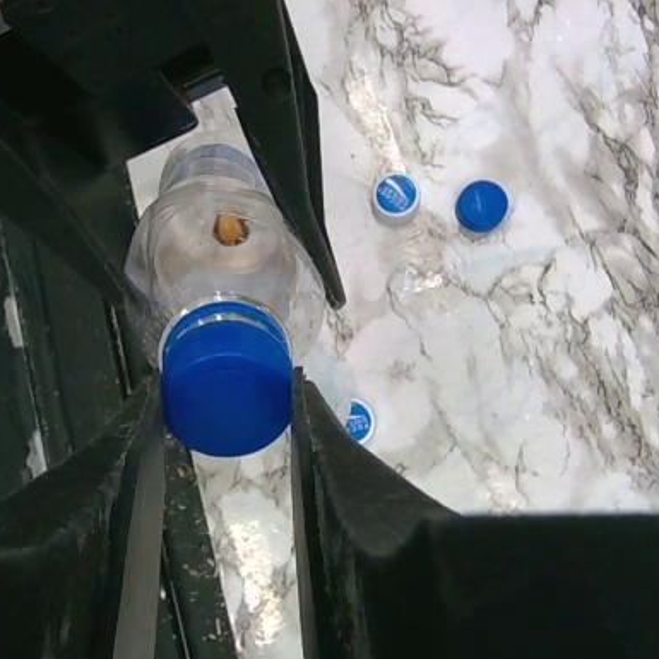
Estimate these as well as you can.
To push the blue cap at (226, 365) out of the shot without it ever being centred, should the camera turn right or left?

right

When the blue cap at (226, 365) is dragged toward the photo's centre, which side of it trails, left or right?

left

